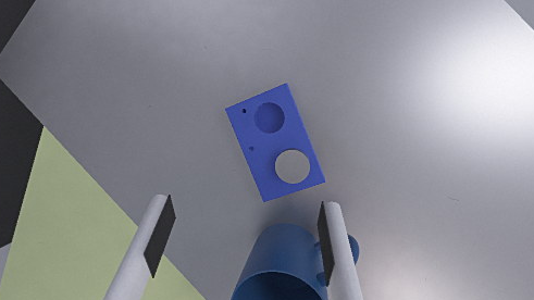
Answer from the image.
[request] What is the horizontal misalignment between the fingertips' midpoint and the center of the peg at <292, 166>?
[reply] 1.9 cm
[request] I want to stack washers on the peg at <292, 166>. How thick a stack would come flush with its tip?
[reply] 0.9 cm
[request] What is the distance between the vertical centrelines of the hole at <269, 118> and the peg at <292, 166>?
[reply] 4.9 cm
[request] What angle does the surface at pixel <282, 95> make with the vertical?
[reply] 90 degrees
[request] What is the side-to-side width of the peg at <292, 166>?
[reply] 3.2 cm
